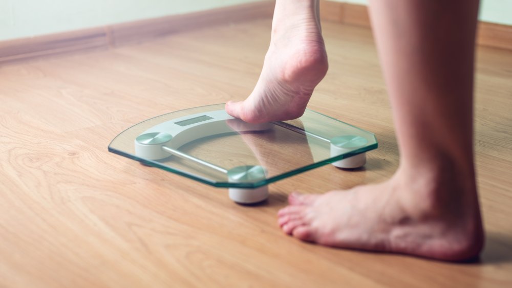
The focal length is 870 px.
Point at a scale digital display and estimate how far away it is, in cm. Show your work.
Pixel: (193, 120)
Edge pixels: (174, 123), (212, 117)
Span in the image = sqrt((212 - 174)**2 + (123 - 117)**2) = 38 px
Actual span ~ 5.7 cm
Depth = focal length * actual span / span in the image = 870 * 5.7 / 38 = 130.5 cm
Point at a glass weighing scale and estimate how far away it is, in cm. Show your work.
Pixel: (241, 149)
Edge pixels: (108, 147), (372, 149)
Span in the image = sqrt((372 - 108)**2 + (149 - 147)**2) = 264 px
Actual span ~ 36.4 cm
Depth = focal length * actual span / span in the image = 870 * 36.4 / 264 = 120.0 cm
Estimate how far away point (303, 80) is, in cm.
118.3
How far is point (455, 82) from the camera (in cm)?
90.9
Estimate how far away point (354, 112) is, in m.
1.447
